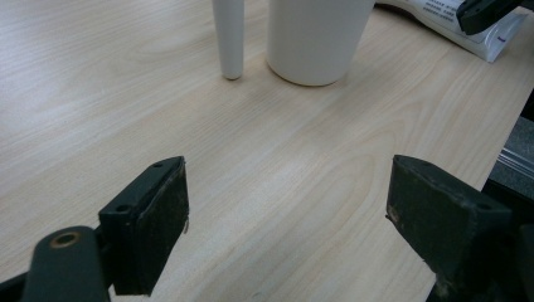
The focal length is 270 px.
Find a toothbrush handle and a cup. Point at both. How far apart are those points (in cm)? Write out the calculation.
Toothbrush handle: at (228, 38), depth ≈ 18.4 cm
Cup: at (315, 38), depth ≈ 18.4 cm
Gap across the image ≈ 5.9 cm
Depth gap = 18.4 − 18.4 = 0.0 cm
Straight-line distance = √(gap across the image² + depth gap²) = √(5.9² + 0.0²) = 5.9 cm
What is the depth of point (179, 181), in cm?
9.1
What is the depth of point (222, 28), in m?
0.178
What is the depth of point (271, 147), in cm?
17.7
